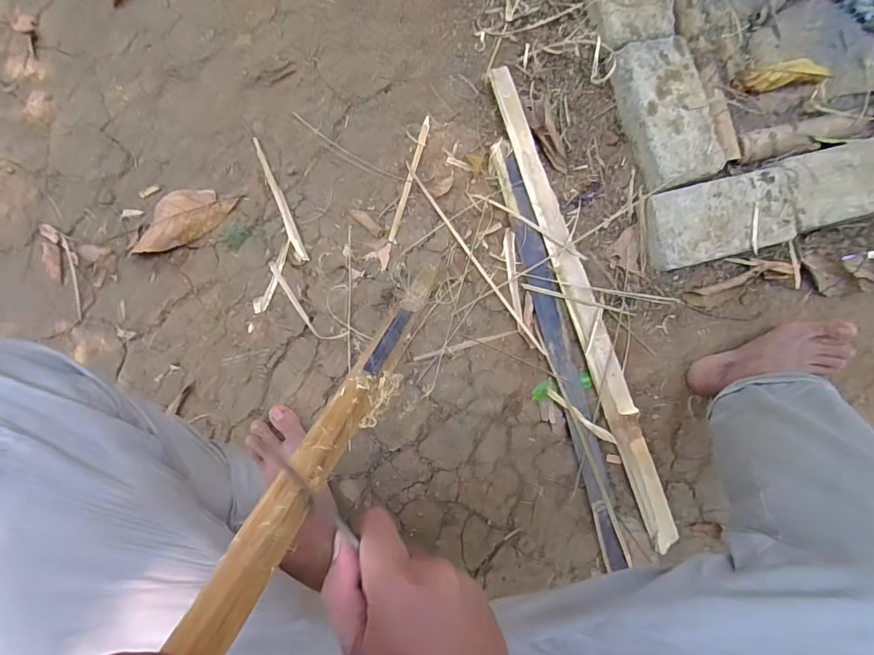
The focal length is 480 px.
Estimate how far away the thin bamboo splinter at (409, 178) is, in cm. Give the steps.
Edges: (429, 115), (390, 243)
Actual span ≈ 19.8 cm
Apparent span = √((429 − 390)² + (243 − 115)²) = 134 px
Depth = focal length × actual span / apparent span = 480 × 19.8 / 134 = 70.9 cm
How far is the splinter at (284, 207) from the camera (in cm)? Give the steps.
Edges: (254, 137), (304, 262)
Actual span ≈ 19.8 cm
Apparent span = √((304 − 254)² + (262 − 137)²) = 135 px
Depth = focal length × actual span / apparent span = 480 × 19.8 / 135 = 70.4 cm
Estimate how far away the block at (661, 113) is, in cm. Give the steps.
Edges: (640, 41), (685, 184)
Actual span ≈ 21.7 cm
Apparent span = √((685 − 640)² + (184 − 41)²) = 150 px
Depth = focal length × actual span / apparent span = 480 × 21.7 / 150 = 69.4 cm
